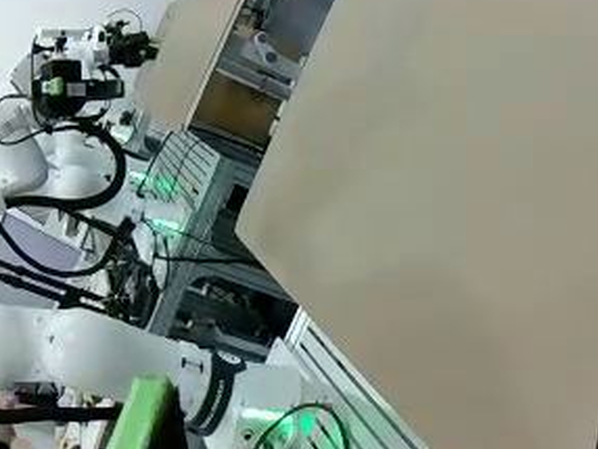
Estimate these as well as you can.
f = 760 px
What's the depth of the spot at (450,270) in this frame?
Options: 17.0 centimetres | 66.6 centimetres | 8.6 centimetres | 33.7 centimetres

66.6 centimetres

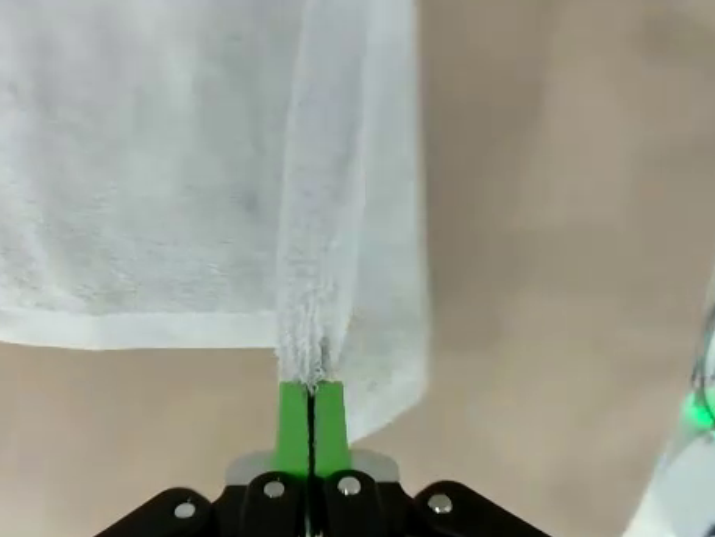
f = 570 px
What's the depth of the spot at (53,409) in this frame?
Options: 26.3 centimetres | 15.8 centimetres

26.3 centimetres

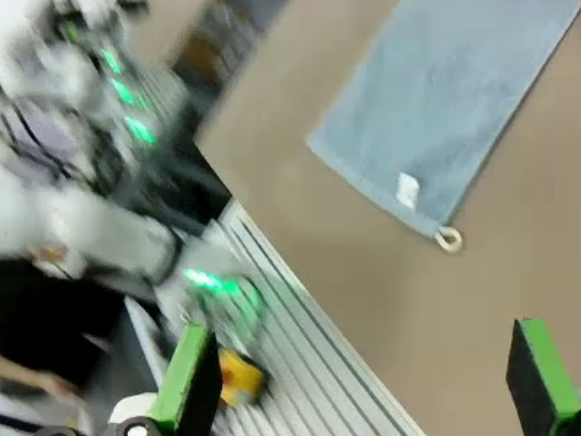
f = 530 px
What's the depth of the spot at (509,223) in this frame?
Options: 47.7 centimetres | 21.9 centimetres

47.7 centimetres

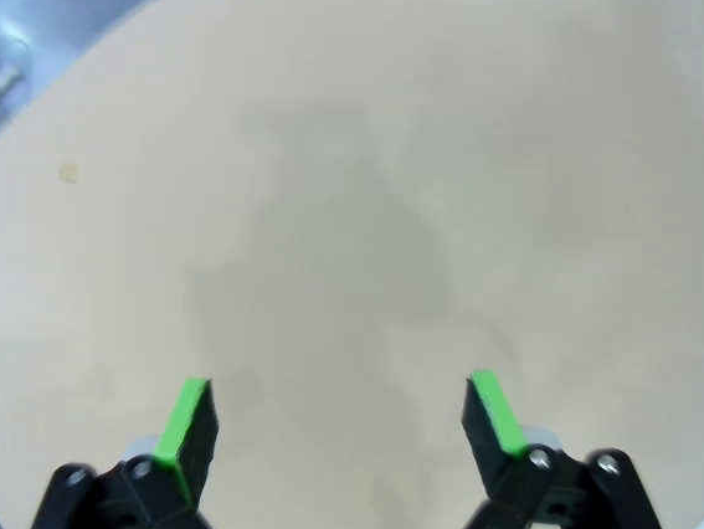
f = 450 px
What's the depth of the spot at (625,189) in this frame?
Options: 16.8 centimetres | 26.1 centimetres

26.1 centimetres

